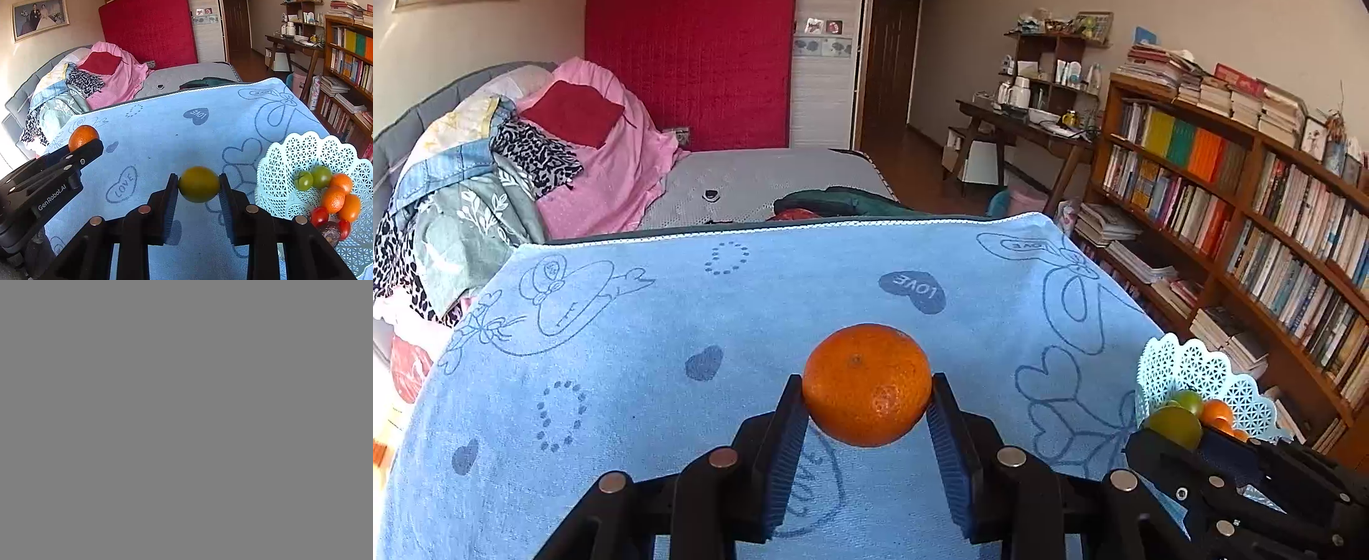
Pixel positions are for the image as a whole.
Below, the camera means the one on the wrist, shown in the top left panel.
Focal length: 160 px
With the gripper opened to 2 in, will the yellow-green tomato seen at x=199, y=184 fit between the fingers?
Yes

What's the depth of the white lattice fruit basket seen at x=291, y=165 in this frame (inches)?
8.2 in

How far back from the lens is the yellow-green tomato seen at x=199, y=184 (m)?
0.107 m

